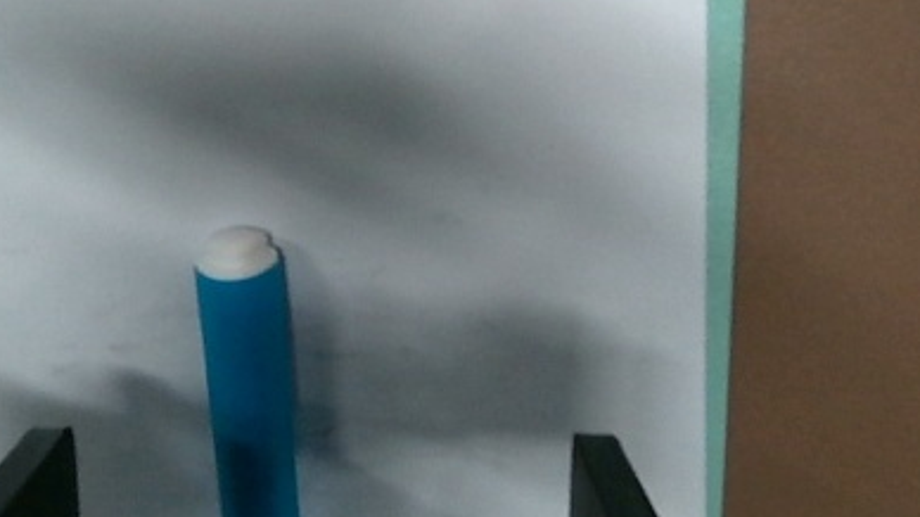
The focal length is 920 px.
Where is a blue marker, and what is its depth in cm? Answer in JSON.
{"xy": [240, 269], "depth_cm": 16.9}
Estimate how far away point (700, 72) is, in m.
0.176
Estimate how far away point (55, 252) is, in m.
0.179
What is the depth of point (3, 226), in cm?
17.7
